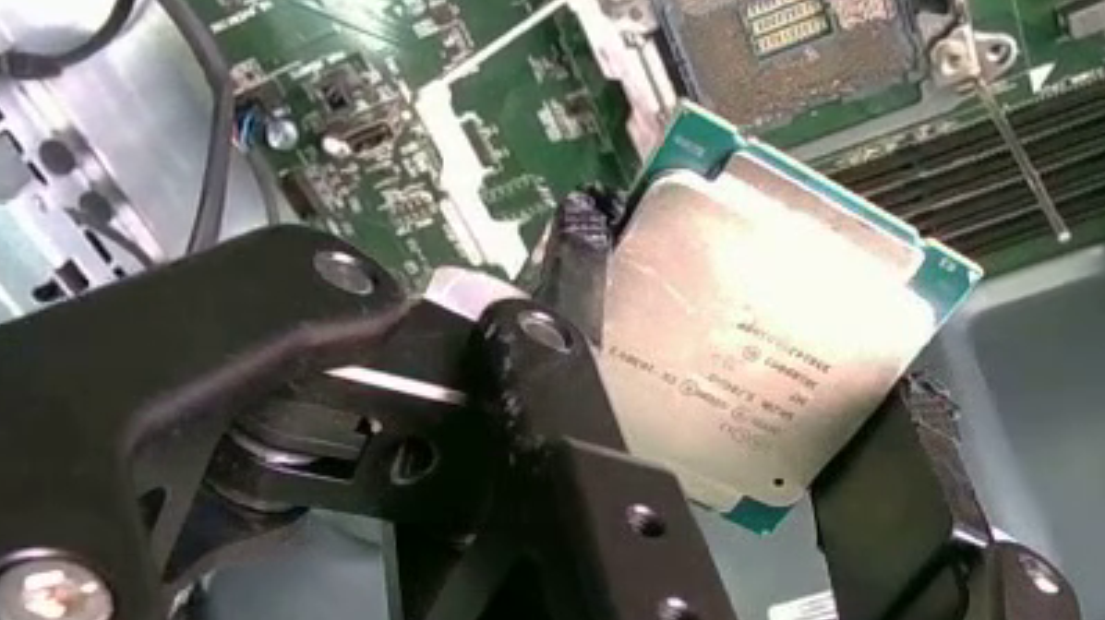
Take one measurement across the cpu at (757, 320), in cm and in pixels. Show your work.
True size ≈ 4.3 cm
Endpoints: (626, 215), (871, 411)
Size in the image = √((871 - 626)² + (411 - 215)²) = 314 px
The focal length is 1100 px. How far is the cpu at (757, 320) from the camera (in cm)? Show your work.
Distance from the camera = focal length · true size / size in the image = 1100 · 4.3 / 314 = 15.1 cm
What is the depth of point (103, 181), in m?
0.315
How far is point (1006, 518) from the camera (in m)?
0.244
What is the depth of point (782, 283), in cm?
14.1
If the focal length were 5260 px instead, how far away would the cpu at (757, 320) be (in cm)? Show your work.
Distance from the camera = focal length · true size / size in the image = 5260 · 4.3 / 314 = 72.0 cm
